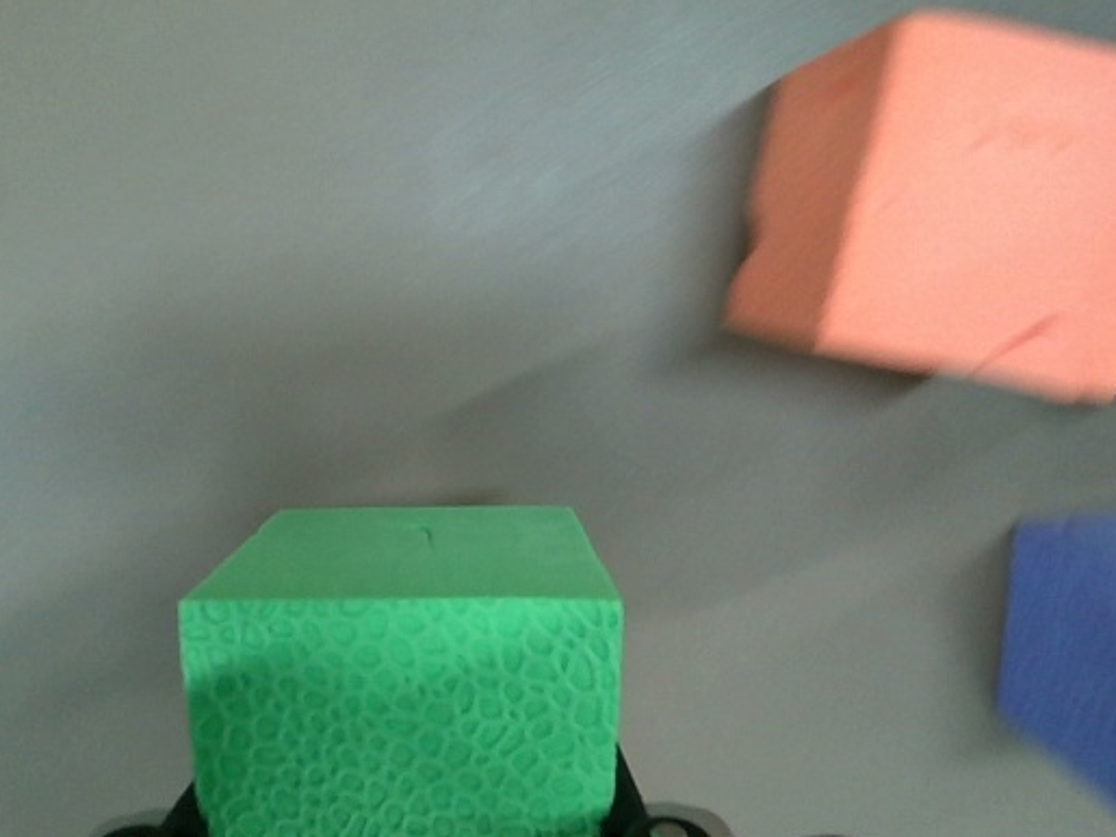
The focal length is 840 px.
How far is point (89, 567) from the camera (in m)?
0.218
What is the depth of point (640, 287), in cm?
21.0
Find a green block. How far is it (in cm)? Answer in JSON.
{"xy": [399, 727], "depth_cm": 11.4}
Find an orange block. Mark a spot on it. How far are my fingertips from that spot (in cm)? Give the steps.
Where the fingertips would meet: at (420, 755), depth ≈ 16.4 cm
Orange block: at (948, 198), depth ≈ 15.3 cm
Forward = object depth - fingertip depth = 15.3 - 16.4 = -1.1 cm
Right of the fingertips ≈ 9.8 cm
Down from the fingertips ≈ -10.6 cm
Total distance = √(forward² + right² + down²) = √((-1.1)² + 9.8² + (-10.6)²) = 14.5 cm
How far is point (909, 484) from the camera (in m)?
0.224
